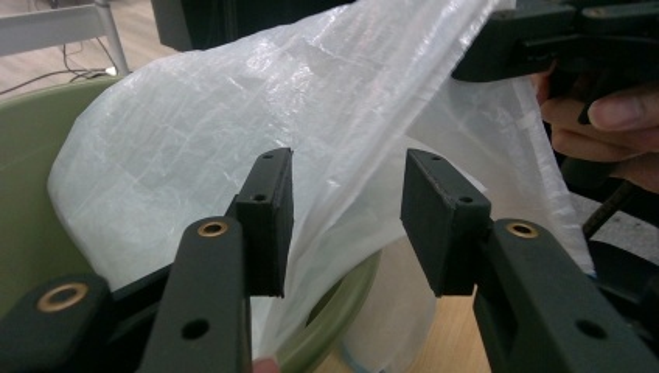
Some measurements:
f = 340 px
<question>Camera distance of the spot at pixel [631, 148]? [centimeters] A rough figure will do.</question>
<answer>17cm</answer>
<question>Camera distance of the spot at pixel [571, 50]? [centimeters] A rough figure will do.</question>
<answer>13cm</answer>
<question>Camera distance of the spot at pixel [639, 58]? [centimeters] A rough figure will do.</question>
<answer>12cm</answer>
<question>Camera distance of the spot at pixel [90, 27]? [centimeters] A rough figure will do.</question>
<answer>162cm</answer>
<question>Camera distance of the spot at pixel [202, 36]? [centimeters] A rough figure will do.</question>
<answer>165cm</answer>
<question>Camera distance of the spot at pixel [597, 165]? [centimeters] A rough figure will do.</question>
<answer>19cm</answer>
